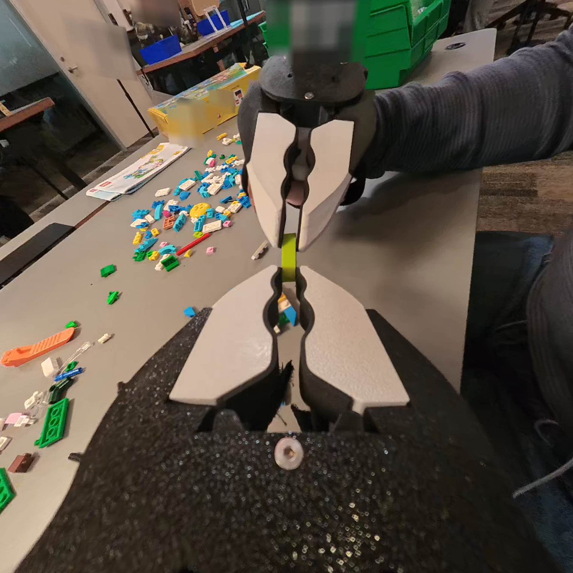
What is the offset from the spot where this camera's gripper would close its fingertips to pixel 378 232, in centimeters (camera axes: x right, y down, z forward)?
(8.9, -4.3, 8.9)

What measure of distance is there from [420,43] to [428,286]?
481 mm

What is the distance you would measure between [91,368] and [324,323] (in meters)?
0.246

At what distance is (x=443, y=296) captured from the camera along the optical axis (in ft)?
0.578

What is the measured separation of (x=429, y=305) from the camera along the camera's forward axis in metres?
0.175

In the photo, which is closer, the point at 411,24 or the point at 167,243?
the point at 167,243

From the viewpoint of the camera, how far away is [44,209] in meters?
2.829

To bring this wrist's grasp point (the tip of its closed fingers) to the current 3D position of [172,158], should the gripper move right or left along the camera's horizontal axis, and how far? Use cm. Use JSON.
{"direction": "left", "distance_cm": 24.4}

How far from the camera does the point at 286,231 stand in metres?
0.268

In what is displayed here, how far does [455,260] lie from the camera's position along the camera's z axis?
0.191 meters

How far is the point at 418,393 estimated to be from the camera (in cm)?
6.5

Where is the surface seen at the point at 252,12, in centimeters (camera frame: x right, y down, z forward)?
(-52.8, -419.8, 368.1)

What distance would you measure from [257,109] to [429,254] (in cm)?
17.1

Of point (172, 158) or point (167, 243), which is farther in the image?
point (172, 158)

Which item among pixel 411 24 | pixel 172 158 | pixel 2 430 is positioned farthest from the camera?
pixel 172 158

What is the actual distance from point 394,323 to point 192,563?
0.166m

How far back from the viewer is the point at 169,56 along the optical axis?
2.016 m

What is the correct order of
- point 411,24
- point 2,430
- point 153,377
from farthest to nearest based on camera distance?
point 411,24
point 2,430
point 153,377

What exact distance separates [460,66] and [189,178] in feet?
1.673

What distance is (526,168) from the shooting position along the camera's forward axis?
1215 mm

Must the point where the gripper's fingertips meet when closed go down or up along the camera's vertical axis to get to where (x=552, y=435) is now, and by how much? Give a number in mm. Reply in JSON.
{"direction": "down", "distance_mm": 124}

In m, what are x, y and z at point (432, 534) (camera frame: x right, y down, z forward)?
(0.024, 0.041, 0.040)

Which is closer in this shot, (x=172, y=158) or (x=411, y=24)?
(x=411, y=24)

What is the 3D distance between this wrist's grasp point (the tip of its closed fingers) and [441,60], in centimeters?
59.8

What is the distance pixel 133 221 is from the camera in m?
0.385

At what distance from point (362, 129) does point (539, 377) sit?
0.239m

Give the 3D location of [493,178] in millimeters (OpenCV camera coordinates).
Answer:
(1065, -555, 1237)
